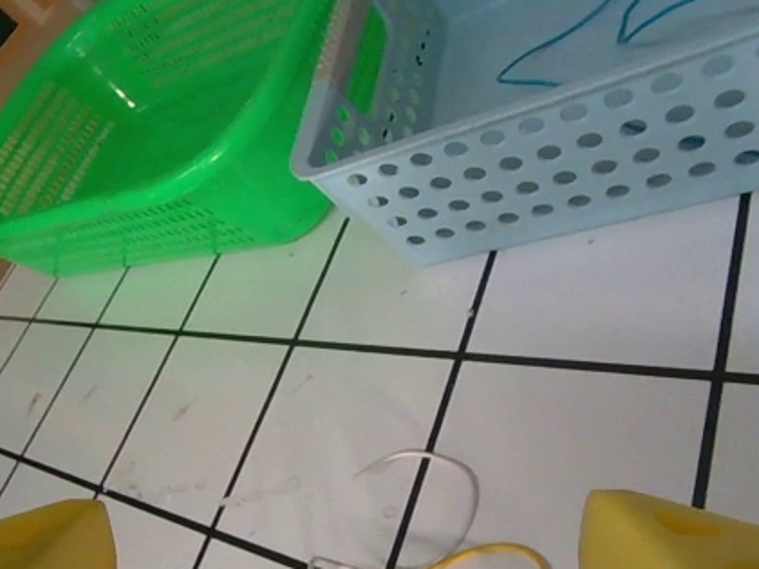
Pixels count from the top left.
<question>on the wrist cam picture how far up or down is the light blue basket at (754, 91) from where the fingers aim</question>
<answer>up by 2.4 cm</answer>
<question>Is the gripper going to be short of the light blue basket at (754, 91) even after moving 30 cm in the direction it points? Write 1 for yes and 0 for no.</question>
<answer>0</answer>
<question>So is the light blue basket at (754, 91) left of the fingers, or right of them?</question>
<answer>right</answer>
